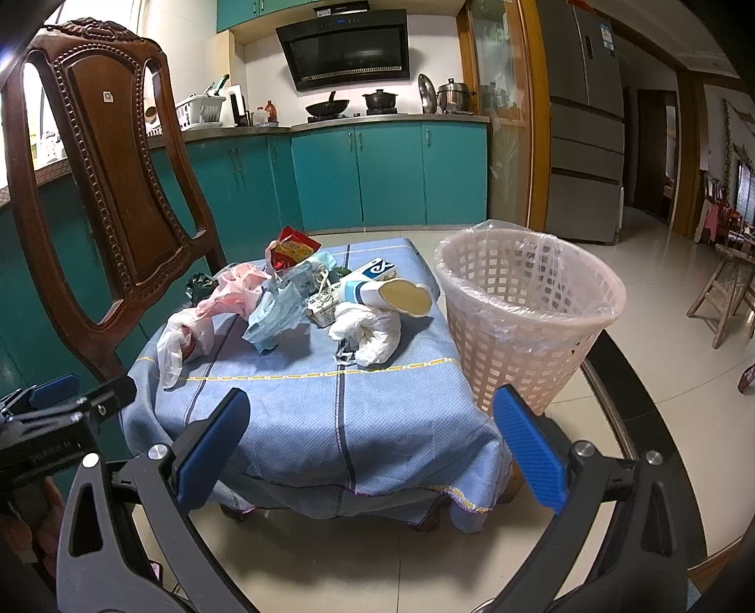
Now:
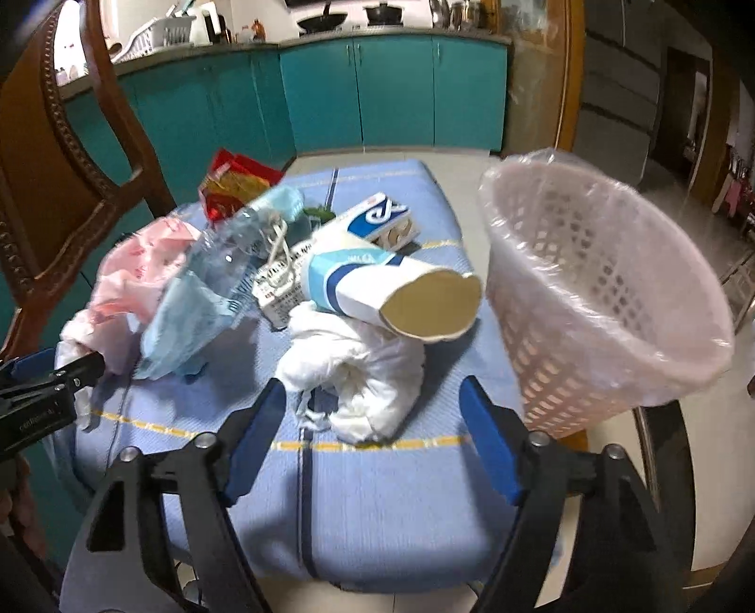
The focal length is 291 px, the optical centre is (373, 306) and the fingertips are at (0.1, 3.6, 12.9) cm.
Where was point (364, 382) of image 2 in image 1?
[371, 334]
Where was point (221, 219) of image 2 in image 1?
[284, 268]
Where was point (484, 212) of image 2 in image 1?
[436, 264]
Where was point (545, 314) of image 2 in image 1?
[468, 310]
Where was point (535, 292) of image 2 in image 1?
[460, 300]
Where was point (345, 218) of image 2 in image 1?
[358, 270]
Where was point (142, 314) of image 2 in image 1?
[243, 308]
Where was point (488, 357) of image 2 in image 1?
[437, 333]
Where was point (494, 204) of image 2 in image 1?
[443, 260]
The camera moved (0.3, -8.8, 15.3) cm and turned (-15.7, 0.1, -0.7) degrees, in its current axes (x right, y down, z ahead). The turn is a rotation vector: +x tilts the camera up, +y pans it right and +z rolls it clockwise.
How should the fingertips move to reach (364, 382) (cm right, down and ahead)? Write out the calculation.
Same point in image 1: (371, 334)
Lens distortion: small
Corrected for the turn = (371, 334) rotated by (15.7, -0.1, 0.7) degrees = (371, 254)
Parallax in y = 254 - 382 = -128 px
Pixels from centre = 254 - 306 = -52 px
Depth = (focal length × move down - pixels from centre × move ahead) / parallax = (291 × (-8.8) - (-52) × 15.3) / (-128) = (-2560.8 - (-795.6)) / (-128) = -1765.2 / (-128) = 13.8 cm
Right of the camera = (x - centre x) × depth / focal length = (364 - 373) × 13.8 / 291 = -0.4 cm
Down from the camera = (y - centre y) × depth / focal length = (382 - 306) × 13.8 / 291 = 3.6 cm
From the fingertips = (right, down, depth) - fingertips = (-0.4, 3.6, 13.8) - (0.1, 3.6, 12.9) = (-0.5, 0.0, 0.9) cm
Between the fingers? maybe
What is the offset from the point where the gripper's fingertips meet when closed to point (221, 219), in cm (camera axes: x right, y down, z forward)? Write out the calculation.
Same point in image 1: (284, 268)
Lens distortion: too large to triangulate
Estimated depth ≈ 21.9 cm
Right of the camera ≈ -13.1 cm
Down from the camera ≈ -7.5 cm
From the fingertips = (right, down, depth) - fingertips = (-13.1, -7.5, 21.9) - (0.1, 3.6, 12.9) = (-13.2, -11.1, 9.0) cm
Between the fingers? no
